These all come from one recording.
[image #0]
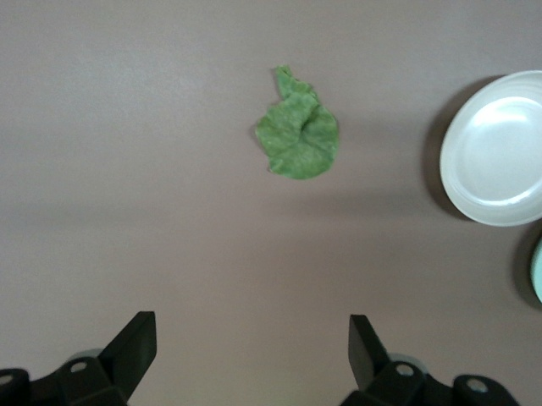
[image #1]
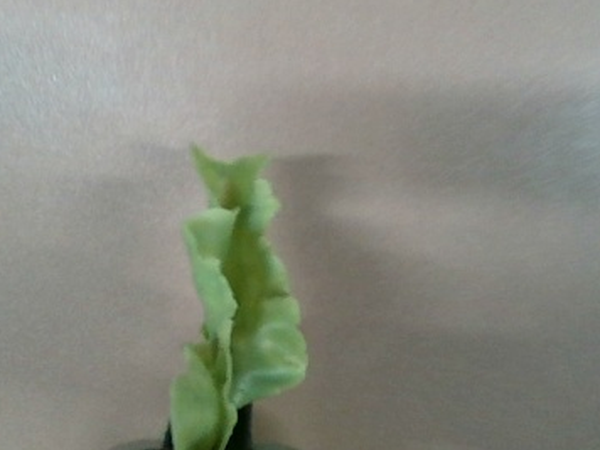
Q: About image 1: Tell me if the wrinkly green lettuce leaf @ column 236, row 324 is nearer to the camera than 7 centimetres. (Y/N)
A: N.
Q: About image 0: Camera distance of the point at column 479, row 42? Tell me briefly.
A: 40.1 centimetres from the camera.
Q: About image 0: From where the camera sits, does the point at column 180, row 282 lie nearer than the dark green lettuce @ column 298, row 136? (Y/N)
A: N.
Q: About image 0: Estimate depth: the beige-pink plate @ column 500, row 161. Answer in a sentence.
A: I'd estimate 43.4 centimetres.
